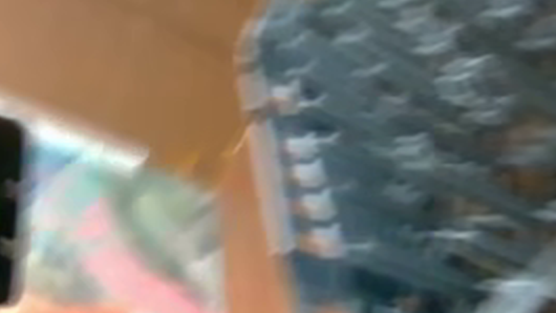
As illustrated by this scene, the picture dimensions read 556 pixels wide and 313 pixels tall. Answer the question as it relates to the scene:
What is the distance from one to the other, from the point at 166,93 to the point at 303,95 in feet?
1.080

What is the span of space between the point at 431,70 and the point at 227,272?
400 mm

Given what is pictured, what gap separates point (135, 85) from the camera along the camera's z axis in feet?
2.878

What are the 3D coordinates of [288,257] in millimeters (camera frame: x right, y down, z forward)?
(7, 60, 403)

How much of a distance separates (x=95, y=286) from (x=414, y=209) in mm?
720

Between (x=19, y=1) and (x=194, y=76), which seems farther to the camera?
(x=194, y=76)

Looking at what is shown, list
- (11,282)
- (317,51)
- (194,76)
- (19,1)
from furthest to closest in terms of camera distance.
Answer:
(194,76) > (19,1) > (317,51) > (11,282)

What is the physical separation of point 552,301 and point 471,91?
0.732 ft

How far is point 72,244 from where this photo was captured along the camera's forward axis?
100.3 centimetres

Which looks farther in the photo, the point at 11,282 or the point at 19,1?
the point at 19,1

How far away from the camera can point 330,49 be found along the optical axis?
1.937 feet

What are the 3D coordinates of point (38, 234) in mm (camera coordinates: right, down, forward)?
(-343, 113, 982)

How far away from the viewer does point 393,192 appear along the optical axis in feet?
1.572

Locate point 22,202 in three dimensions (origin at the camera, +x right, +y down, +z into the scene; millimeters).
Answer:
(-88, 16, 237)

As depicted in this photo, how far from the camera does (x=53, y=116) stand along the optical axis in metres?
0.891

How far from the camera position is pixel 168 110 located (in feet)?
2.964

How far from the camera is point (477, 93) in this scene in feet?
1.412

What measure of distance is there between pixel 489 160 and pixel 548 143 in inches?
1.73

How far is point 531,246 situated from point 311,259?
0.423 feet

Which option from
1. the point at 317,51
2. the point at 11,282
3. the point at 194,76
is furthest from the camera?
the point at 194,76

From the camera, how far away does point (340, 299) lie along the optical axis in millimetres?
387

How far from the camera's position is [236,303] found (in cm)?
72.9
